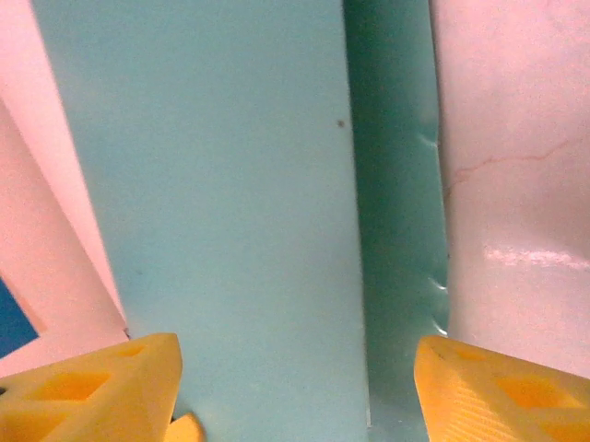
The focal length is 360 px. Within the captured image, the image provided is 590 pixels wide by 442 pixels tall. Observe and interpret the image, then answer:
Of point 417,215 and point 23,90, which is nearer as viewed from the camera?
point 417,215

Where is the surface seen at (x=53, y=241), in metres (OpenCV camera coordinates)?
(-0.446, 0.038, 0.666)

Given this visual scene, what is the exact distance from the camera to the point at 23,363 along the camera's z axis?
643mm

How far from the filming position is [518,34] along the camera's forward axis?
0.081 m

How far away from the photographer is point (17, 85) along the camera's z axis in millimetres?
457

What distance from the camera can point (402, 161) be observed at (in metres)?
0.116

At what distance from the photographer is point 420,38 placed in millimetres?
95

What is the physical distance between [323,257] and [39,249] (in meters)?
0.695

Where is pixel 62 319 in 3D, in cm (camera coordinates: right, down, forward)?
(-43.7, 18.7, 67.9)

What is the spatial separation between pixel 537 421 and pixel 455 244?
6.6 cm

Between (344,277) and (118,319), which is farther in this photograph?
(118,319)

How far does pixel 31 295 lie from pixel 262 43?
72.1 cm

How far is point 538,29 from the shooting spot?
7.8 centimetres

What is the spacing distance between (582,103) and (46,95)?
1.504 feet

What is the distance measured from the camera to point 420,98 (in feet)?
0.338

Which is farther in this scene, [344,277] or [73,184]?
[73,184]

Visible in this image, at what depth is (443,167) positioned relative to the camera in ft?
0.352

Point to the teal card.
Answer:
(230, 184)
